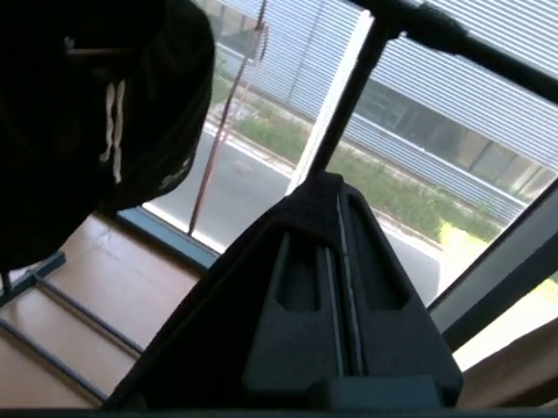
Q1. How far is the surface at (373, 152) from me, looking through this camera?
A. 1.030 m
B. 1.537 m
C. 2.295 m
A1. A

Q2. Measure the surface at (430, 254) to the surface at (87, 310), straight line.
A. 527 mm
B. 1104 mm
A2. B

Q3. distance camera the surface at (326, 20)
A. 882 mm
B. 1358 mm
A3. A

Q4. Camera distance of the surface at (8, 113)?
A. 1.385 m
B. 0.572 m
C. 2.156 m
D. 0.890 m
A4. B

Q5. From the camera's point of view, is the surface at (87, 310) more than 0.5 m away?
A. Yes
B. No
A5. A

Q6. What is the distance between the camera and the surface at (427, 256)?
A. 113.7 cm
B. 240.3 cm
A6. A

